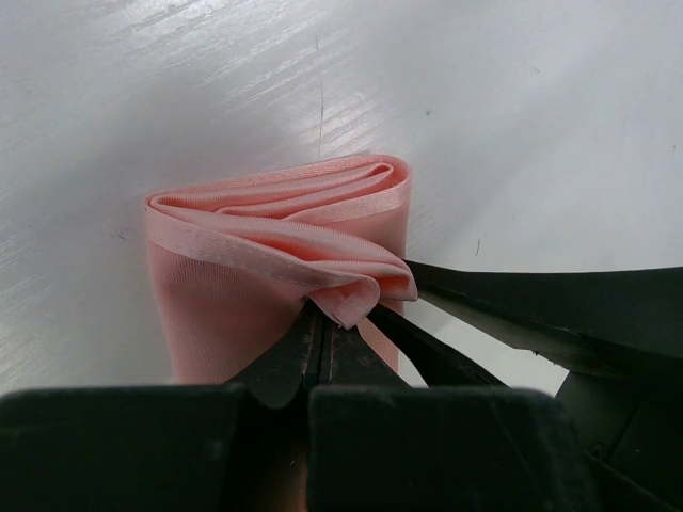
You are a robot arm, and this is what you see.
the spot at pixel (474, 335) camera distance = 23 cm
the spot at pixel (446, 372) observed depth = 11 cm
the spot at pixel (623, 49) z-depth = 20 cm
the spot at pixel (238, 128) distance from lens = 12 cm
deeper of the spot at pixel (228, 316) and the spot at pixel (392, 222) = the spot at pixel (392, 222)
